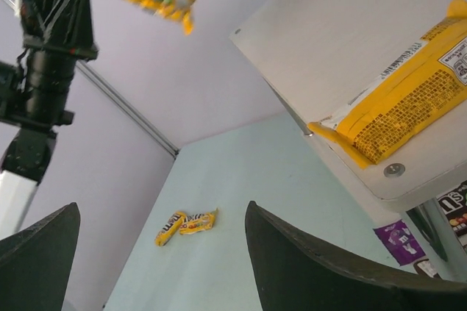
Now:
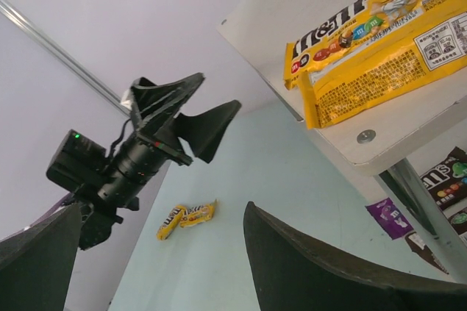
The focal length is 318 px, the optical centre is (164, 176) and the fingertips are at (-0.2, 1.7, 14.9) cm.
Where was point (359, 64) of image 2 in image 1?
[389, 93]
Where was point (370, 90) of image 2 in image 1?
[414, 113]
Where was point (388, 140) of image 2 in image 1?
[421, 176]
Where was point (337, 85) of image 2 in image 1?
[373, 119]
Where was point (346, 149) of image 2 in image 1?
[372, 182]
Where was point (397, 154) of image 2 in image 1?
[429, 193]
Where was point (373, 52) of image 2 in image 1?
[398, 80]
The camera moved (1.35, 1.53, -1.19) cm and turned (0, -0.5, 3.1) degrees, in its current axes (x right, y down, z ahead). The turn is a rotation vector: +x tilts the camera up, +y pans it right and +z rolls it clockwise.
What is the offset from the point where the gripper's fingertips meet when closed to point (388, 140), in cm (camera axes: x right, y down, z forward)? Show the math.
In image 1: (421, 176)
Lens distortion: small
Corrected for the turn = (421, 176) rotated by (0, 0.5, -3.1) degrees = (425, 162)
Disparity in x = 425 - 388 = 37 px
Pixels from centre = 425 - 164 = 261 px
Depth = (focal length * move right - pixels from centre * move ahead) / disparity = (318 * 1.35 - 261 * (-1.19)) / 37 = (429.3 - (-310.59)) / 37 = 739.89 / 37 = 20.0 cm
Right of the camera ~ 14.3 cm
Down from the camera ~ -2.3 cm
Offset = (right, down, depth) - fingertips = (14.3, -2.3, 20.0) - (-0.2, 1.7, 14.9) = (14.5, -4.0, 5.1) cm
Would the fingertips close on that exact spot? no
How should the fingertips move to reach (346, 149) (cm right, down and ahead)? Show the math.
In image 1: (372, 182)
Lens distortion: small
Corrected for the turn = (372, 182) rotated by (0, 0.5, -3.1) degrees = (376, 171)
Disparity in x = 376 - 346 = 30 px
Pixels from centre = 376 - 164 = 212 px
Depth = (focal length * move right - pixels from centre * move ahead) / disparity = (318 * 1.35 - 212 * (-1.19)) / 30 = (429.3 - (-252.28)) / 30 = 681.58 / 30 = 22.7 cm
Right of the camera = (x - centre x) * depth / focal length = (346 - 164) * 22.7 / 318 = 13.0 cm
Down from the camera = (y - centre y) * depth / focal length = (149 - 176) * 22.7 / 318 = -1.9 cm
Offset = (right, down, depth) - fingertips = (13.0, -1.9, 22.7) - (-0.2, 1.7, 14.9) = (13.2, -3.6, 7.8) cm
Would the fingertips close on that exact spot? no
